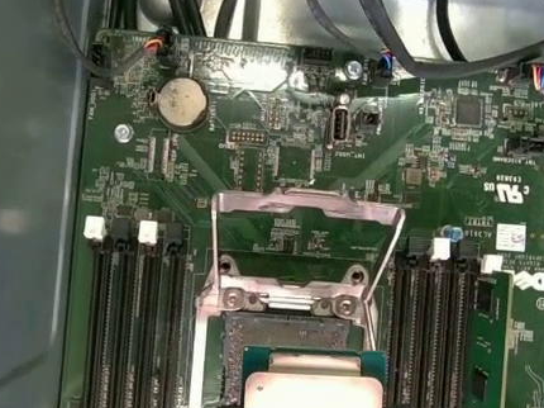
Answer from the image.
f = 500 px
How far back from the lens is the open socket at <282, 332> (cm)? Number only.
20
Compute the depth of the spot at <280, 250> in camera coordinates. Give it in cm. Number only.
21
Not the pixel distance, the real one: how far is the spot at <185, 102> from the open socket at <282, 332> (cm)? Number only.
10
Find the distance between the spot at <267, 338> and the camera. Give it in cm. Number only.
20
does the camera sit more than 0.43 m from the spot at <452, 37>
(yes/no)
No.
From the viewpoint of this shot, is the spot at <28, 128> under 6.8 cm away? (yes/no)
No.
